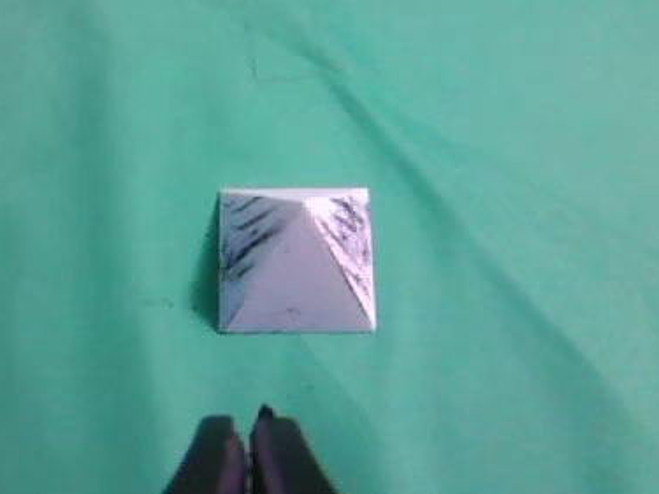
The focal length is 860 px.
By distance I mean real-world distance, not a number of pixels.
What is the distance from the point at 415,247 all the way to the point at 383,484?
3.66 inches

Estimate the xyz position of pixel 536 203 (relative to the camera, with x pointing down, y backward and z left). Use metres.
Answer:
(-0.018, -0.362, -0.084)

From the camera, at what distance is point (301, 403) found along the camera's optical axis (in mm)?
325

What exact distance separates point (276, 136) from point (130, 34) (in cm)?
8.1

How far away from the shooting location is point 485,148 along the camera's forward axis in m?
0.369

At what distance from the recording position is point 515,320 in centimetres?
34.5

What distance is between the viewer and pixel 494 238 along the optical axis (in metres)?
0.355

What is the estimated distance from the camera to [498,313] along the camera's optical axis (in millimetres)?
345

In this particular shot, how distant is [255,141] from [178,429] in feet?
0.401

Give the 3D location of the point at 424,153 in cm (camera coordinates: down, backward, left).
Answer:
(-3.9, -36.5, -3.9)

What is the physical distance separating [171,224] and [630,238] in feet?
0.604

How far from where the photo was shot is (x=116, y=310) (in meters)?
0.328

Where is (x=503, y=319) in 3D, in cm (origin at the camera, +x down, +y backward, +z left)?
(2.8, -34.4, -6.7)

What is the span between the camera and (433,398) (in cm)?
33.1

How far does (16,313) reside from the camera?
1.060 ft

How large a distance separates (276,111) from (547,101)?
0.116 meters

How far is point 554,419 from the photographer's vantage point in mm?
333

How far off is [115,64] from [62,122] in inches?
1.39
